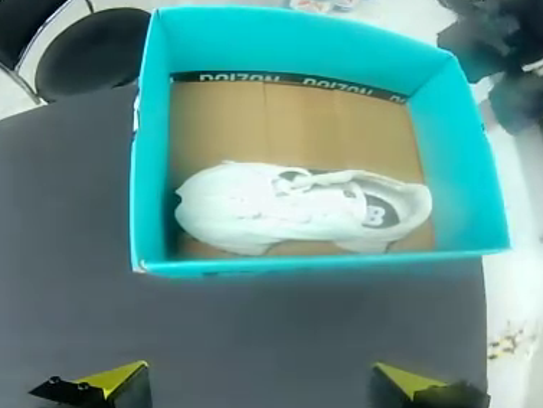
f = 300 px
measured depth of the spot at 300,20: 31.7 cm
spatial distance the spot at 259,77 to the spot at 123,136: 21.2 cm
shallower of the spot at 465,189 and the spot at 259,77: the spot at 465,189
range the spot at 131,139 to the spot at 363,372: 46.1 cm
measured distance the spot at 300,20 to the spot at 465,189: 30.6 cm
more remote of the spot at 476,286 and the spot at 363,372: the spot at 476,286
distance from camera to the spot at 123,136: 38.8 cm
